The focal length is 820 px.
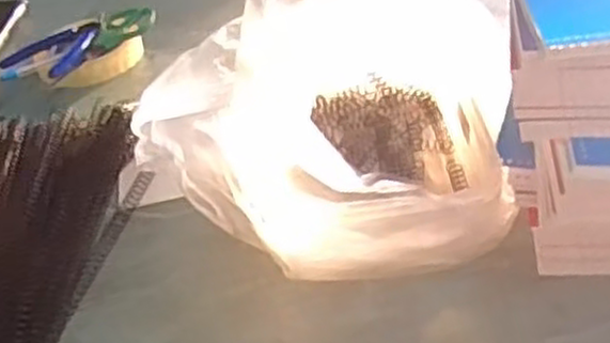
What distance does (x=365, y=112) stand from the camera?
0.69 metres

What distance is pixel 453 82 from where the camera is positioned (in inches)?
27.62

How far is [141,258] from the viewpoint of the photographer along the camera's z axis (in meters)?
0.62

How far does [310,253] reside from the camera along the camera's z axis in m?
0.55

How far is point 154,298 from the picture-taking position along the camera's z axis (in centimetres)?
58.8

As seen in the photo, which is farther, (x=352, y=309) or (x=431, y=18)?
(x=431, y=18)

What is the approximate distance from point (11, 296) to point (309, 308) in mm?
196

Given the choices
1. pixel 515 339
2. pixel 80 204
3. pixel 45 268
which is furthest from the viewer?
pixel 80 204

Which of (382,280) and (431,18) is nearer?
(382,280)

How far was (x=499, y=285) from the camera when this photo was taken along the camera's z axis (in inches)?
21.61

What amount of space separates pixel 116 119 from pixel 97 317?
8.28 inches

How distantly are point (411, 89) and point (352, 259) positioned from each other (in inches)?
8.39

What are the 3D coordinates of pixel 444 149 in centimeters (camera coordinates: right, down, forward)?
(11.3, -1.8, 65.8)

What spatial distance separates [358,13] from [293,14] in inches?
2.25

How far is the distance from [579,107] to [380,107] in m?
0.24

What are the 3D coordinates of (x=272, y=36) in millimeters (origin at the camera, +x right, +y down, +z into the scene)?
(-26, -110, 662)

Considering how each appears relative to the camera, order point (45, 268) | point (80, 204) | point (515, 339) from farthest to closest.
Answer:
point (80, 204), point (45, 268), point (515, 339)

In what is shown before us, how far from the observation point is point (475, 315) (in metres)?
0.54

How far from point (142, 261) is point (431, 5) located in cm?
32.2

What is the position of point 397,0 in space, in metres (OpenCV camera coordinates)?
(0.082, -0.150, 0.709)

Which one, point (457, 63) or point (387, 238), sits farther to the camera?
point (457, 63)

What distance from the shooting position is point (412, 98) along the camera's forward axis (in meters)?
0.70

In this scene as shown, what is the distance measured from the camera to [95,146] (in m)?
0.70
